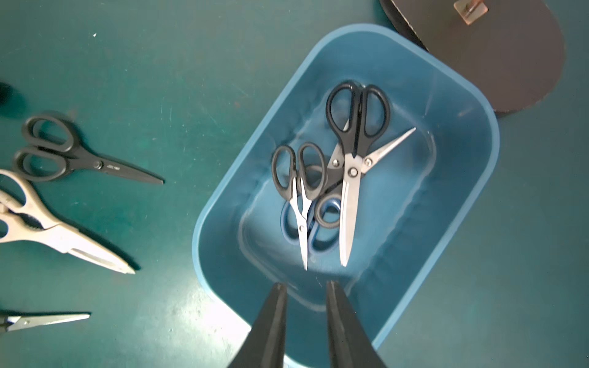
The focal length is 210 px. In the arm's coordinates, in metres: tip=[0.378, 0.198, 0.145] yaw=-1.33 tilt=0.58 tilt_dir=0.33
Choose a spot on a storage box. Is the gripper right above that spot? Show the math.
Storage box: at (203, 223)
Going straight down, the gripper lands at: (305, 247)
Gap right in the image ≈ -0.082 m
Gap up in the image ≈ 0.026 m
Image right, in the arm's axes = (cos(yaw), sin(yaw)) = (cos(-1.33), sin(-1.33)) = (0.238, -0.971)
Image up, in the arm's axes = (-sin(yaw), cos(yaw)) = (0.971, 0.238)
Move = gap right × image right + gap up × image up = -0.082 × (0.238, -0.971) + 0.026 × (0.971, 0.238) = (0.006, 0.086) m
Goal = tip + move = (0.378, 0.198) + (0.006, 0.086) = (0.384, 0.284) m
Distance to move = √(0.006² + 0.086²) = 0.086 m
Lined up (within 0.02 m)? 0.086 ≥ 0.02, so no
